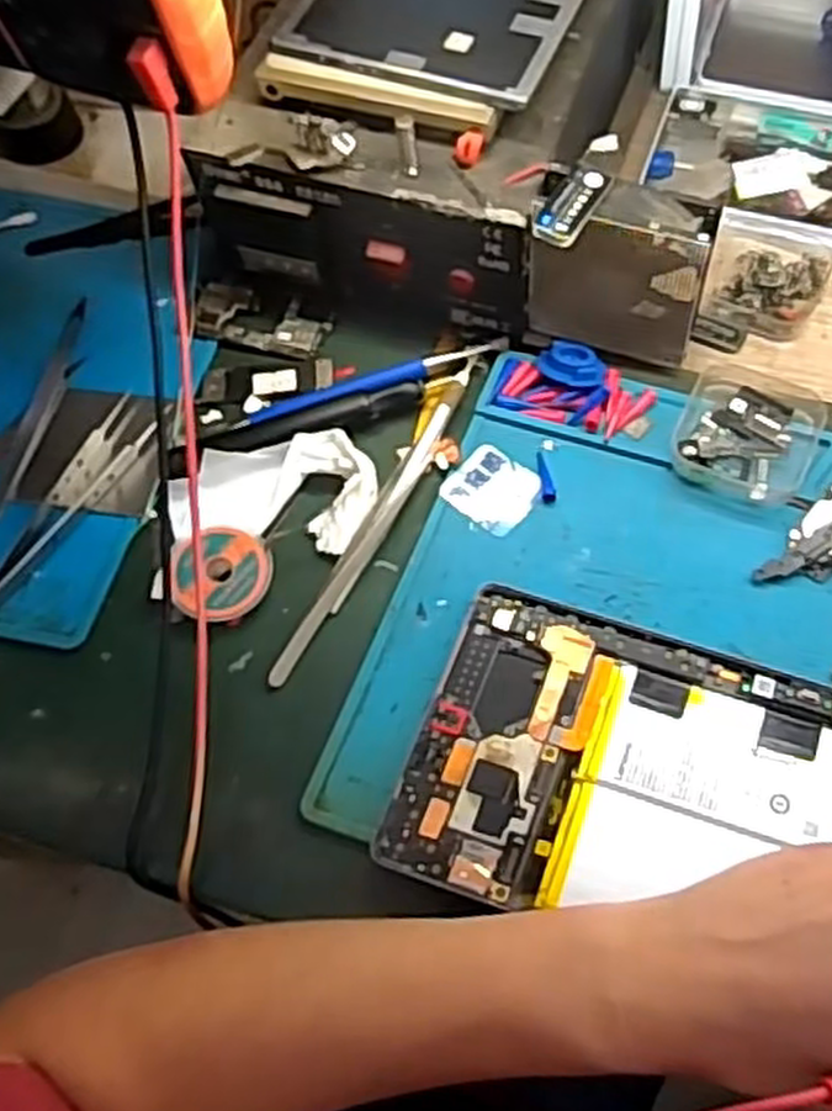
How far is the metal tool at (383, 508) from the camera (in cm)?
44.9
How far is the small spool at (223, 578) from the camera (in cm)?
43.1
